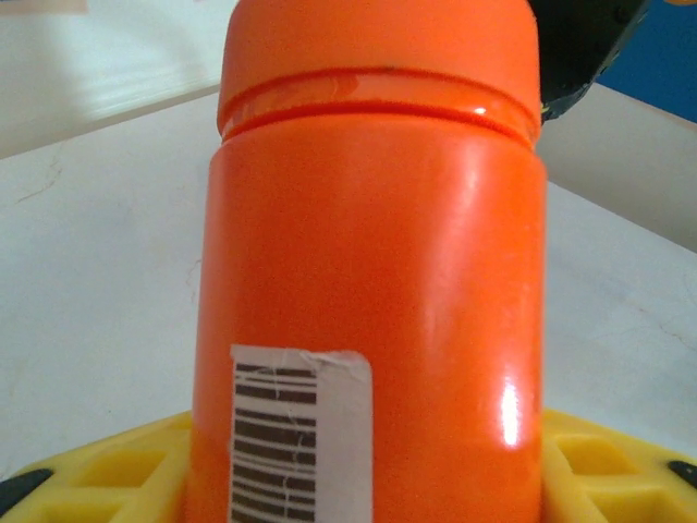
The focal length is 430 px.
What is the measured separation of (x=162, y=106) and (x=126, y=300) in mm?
333

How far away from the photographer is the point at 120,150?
17.99 inches

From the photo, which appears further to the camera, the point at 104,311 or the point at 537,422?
the point at 104,311

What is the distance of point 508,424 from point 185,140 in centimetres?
51.7

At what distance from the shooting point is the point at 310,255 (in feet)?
0.17

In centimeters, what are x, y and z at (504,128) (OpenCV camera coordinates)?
(2.1, -1.8, 5.9)

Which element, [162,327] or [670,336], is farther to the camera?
[670,336]

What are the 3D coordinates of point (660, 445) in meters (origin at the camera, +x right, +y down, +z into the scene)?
(0.245, 0.145, 0.333)

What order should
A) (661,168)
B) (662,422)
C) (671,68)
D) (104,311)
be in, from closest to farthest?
(104,311) → (662,422) → (671,68) → (661,168)

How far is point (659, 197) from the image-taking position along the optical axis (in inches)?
23.51

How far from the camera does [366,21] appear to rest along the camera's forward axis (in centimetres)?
5.4

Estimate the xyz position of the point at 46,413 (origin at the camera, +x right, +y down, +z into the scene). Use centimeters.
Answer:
(-18.5, 9.3, 25.9)

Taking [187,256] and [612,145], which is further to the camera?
[612,145]

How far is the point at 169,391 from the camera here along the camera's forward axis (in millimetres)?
285

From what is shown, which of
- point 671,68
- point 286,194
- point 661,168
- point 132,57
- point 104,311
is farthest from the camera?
point 661,168

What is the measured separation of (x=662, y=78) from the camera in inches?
21.08

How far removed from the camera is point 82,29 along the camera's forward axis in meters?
0.43

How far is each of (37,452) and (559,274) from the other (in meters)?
0.47

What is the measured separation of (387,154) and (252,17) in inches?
1.18

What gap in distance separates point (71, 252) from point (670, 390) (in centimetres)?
52.7

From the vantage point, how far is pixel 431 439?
5.1cm

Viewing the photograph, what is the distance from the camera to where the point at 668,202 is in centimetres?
59.4

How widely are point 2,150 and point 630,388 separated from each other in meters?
0.63
